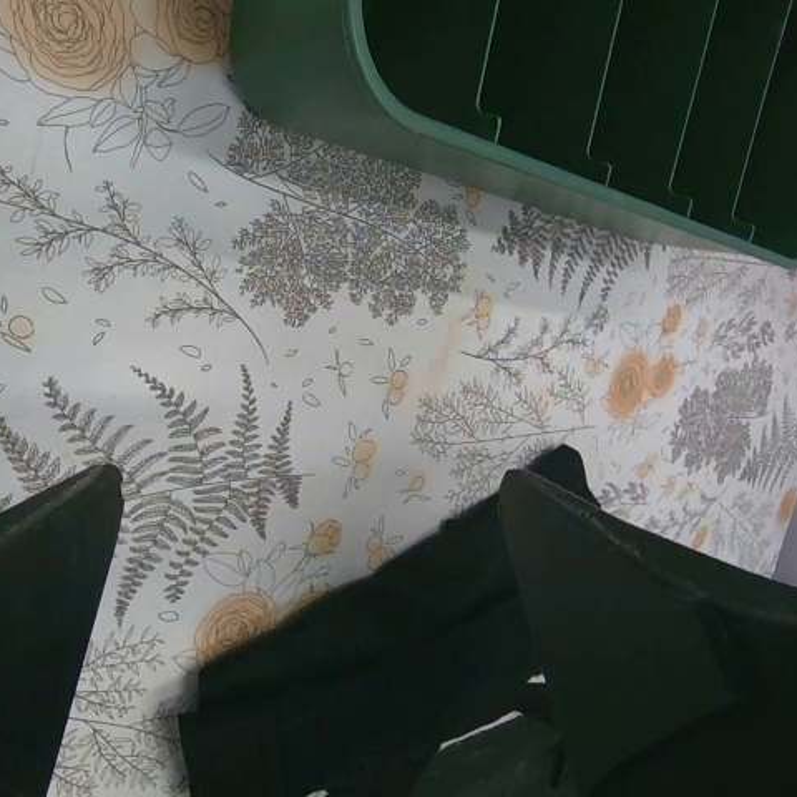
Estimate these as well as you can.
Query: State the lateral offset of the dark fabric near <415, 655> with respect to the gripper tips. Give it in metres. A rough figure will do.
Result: right by 0.05
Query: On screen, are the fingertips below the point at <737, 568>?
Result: no
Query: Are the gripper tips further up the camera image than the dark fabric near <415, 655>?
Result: yes
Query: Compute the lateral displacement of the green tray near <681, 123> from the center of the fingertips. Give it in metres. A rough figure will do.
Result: right by 0.15
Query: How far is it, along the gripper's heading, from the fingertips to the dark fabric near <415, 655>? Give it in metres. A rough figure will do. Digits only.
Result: 0.03
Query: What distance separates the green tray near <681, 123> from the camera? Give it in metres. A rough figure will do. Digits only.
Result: 0.26
